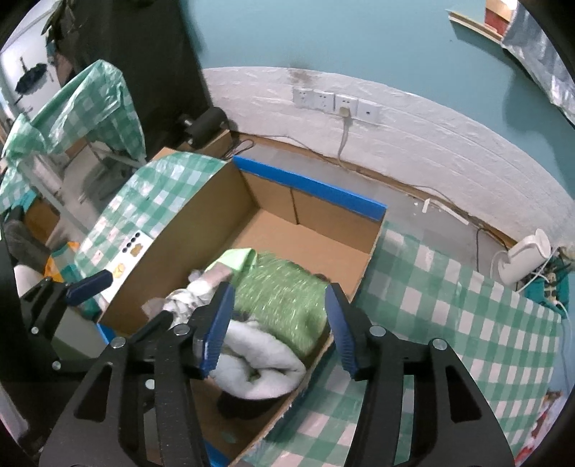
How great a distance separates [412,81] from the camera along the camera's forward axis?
0.464 meters

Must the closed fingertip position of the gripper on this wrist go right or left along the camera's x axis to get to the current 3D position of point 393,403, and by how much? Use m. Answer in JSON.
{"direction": "right", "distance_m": 0.031}

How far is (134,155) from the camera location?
645 mm

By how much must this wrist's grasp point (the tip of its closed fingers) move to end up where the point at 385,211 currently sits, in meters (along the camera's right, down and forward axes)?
(0.110, -0.059, 0.081)

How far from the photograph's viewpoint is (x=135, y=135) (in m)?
0.601

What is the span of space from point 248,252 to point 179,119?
0.933 metres

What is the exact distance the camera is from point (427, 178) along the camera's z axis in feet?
2.326

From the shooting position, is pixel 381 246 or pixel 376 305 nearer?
pixel 376 305

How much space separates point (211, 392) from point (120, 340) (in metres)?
0.245

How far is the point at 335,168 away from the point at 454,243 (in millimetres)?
605

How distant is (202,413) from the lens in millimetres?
198

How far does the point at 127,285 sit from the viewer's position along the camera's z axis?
0.224 meters

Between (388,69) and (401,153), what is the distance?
0.325m

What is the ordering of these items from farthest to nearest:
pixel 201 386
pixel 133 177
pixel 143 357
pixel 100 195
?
pixel 100 195
pixel 133 177
pixel 201 386
pixel 143 357

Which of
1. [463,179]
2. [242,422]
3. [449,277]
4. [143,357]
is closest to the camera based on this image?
[143,357]

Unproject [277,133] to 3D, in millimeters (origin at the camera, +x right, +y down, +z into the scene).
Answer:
(-4, -473, 981)

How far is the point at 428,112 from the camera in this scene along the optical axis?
51.0cm

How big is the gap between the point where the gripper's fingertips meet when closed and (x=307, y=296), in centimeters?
10.5

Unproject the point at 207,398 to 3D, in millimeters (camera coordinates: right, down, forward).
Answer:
(-96, 224, 227)

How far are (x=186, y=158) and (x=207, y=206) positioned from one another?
252mm

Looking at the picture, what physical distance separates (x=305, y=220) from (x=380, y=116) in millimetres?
582

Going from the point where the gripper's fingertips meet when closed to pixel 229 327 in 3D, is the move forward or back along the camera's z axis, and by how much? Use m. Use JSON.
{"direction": "forward", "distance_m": 0.042}

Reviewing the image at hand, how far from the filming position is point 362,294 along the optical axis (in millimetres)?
276

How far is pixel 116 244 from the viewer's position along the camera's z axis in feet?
1.328

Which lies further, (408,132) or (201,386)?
(408,132)

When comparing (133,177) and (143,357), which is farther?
(133,177)

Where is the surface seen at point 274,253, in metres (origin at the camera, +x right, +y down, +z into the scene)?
(-0.006, 0.032, 0.339)
